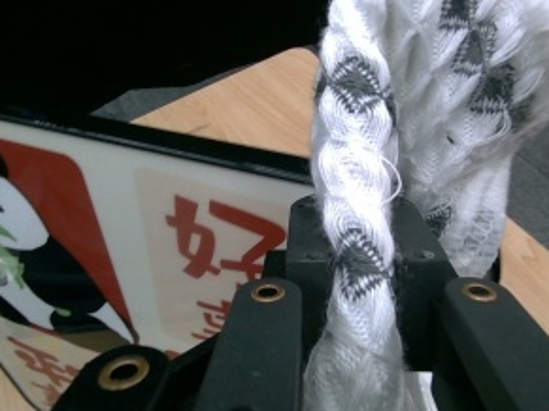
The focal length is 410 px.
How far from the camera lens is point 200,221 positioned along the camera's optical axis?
0.150 metres

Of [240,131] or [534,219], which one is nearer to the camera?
[240,131]

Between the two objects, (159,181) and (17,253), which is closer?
(159,181)

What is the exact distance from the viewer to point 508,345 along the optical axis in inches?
2.22

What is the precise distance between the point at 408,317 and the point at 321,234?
24 mm

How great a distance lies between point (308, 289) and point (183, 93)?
1483 mm

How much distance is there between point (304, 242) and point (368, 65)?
0.039 metres

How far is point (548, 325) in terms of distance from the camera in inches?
13.81

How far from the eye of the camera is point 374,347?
74 mm

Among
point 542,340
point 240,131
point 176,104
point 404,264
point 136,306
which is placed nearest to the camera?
point 542,340

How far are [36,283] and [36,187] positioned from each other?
0.076 m

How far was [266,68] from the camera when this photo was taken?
622 millimetres

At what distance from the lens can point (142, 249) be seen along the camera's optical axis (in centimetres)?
17.4

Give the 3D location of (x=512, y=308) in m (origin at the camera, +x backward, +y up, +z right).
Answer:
(-0.064, -0.017, 0.040)

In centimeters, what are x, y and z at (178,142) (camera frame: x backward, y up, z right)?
(-13.8, 2.1, -3.1)

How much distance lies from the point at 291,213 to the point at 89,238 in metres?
0.122

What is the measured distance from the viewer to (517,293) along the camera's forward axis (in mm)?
372

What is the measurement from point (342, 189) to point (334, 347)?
3.1cm

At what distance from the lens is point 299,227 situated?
0.090 meters

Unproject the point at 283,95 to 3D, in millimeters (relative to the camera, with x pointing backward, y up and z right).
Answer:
(-584, 157, 15)

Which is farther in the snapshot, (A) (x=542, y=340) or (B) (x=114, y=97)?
(B) (x=114, y=97)

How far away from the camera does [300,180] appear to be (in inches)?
4.53

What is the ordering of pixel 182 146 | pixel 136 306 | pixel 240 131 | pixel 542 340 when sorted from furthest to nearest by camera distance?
1. pixel 240 131
2. pixel 136 306
3. pixel 182 146
4. pixel 542 340
